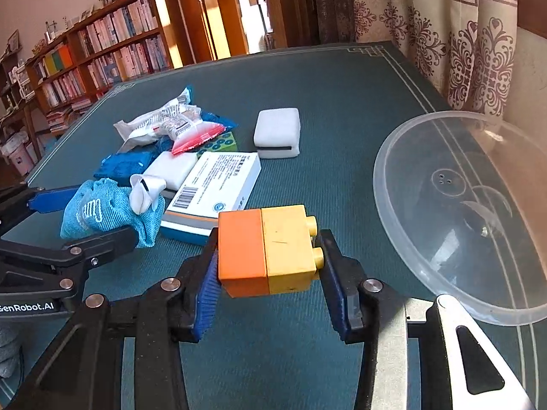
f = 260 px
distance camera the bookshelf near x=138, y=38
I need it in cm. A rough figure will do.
It's 125 centimeters away.
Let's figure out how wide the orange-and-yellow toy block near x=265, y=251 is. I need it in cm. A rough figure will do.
About 4 centimeters, judging by the image.
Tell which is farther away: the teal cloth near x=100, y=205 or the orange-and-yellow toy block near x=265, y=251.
The teal cloth is more distant.
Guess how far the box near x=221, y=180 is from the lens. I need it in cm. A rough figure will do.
It's about 24 centimeters away.
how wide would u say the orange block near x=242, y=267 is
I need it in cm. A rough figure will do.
Close to 2 centimeters.
